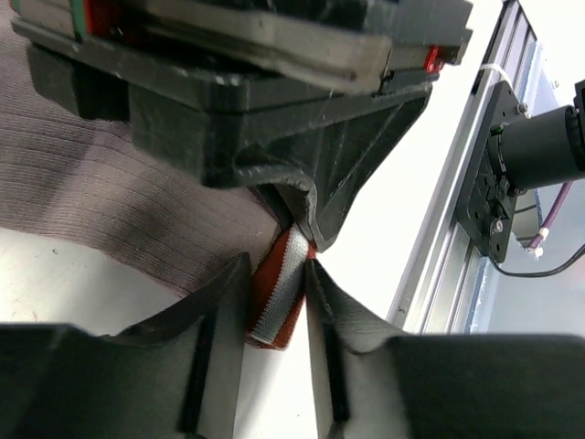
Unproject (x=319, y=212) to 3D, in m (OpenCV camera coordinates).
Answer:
(0.010, -0.003, 0.127)

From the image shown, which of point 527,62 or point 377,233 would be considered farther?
point 527,62

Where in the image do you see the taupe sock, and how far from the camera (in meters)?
[110, 200], 0.131 meters

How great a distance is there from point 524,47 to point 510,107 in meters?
0.166

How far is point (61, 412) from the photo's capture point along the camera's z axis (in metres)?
0.034

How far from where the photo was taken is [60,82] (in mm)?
68

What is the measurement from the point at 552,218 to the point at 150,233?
421 mm

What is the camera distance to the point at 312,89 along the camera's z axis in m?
0.061

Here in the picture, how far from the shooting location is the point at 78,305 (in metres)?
0.121

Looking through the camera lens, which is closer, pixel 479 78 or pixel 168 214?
pixel 168 214

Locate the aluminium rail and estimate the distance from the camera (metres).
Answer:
[437, 227], 0.264 metres

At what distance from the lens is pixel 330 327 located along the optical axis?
76 millimetres

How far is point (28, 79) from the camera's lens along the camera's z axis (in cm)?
12.3

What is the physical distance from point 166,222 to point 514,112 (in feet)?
1.268

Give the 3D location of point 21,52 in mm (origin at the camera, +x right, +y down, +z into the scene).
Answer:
(-93, -59, 123)

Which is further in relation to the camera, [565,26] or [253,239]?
[565,26]

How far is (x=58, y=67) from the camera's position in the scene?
0.217ft

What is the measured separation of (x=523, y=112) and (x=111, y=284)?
43.4 cm

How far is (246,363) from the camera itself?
0.155 meters
